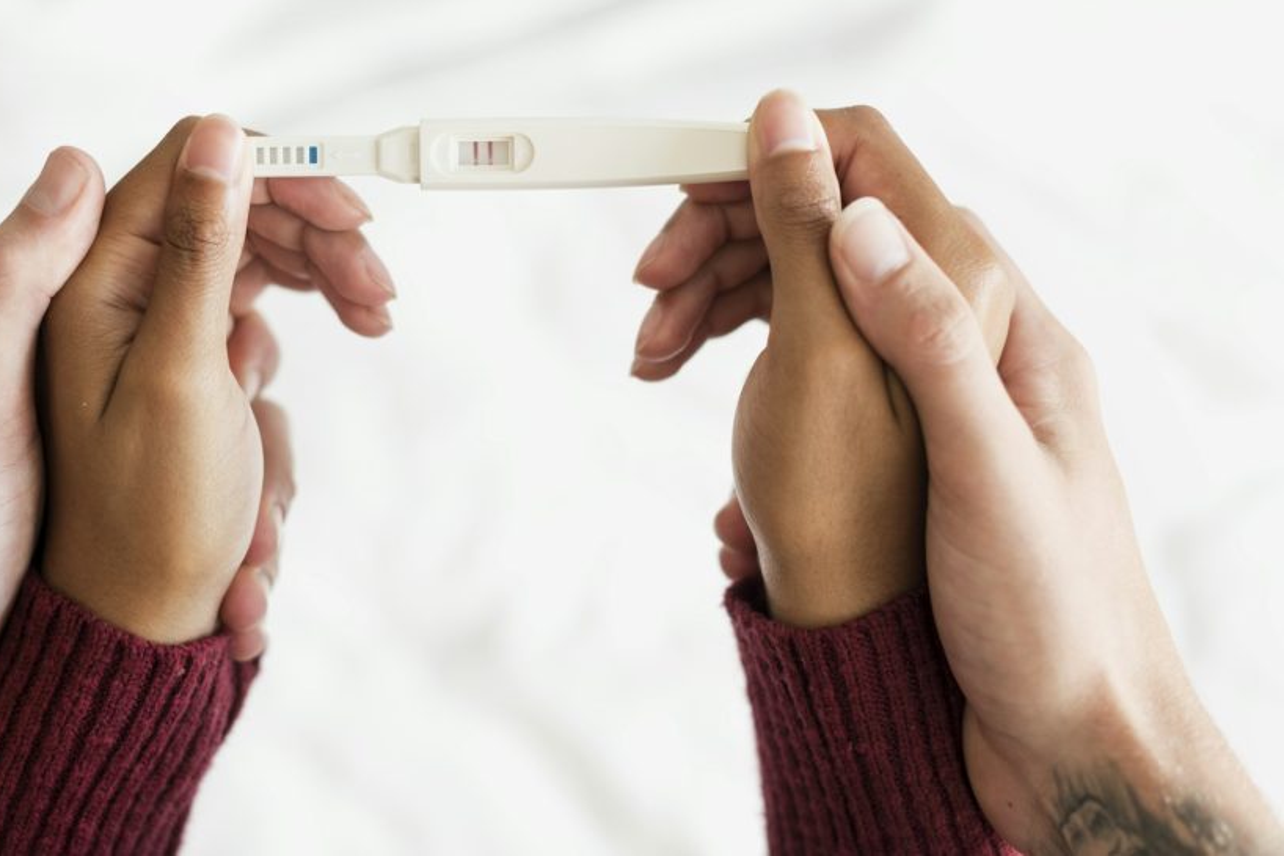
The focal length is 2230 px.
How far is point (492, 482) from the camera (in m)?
0.653
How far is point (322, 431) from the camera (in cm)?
66.0
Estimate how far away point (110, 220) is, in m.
0.553
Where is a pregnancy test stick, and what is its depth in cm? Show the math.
Position in the image: (518, 153)
Edges: (258, 157), (744, 153)
Size in the image = √((744 - 258)² + (157 - 153)²) = 486 px
True size ≈ 11.8 cm
Distance from the camera = focal length · true size / size in the image = 2230 · 11.8 / 486 = 54.1 cm
